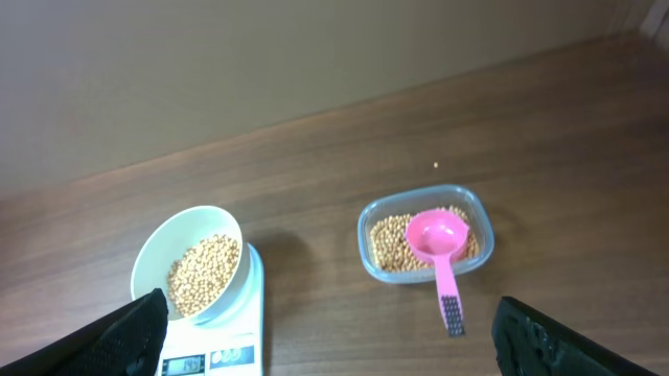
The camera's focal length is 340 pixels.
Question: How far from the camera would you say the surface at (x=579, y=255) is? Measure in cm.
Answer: 43.1 centimeters.

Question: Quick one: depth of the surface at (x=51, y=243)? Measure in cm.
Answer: 70.2 centimeters.

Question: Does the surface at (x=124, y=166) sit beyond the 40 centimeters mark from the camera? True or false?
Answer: True.

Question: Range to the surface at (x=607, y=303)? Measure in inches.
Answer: 15.5 inches.

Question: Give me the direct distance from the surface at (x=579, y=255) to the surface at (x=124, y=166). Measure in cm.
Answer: 88.9 centimeters.

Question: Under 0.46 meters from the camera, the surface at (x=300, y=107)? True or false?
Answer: False.

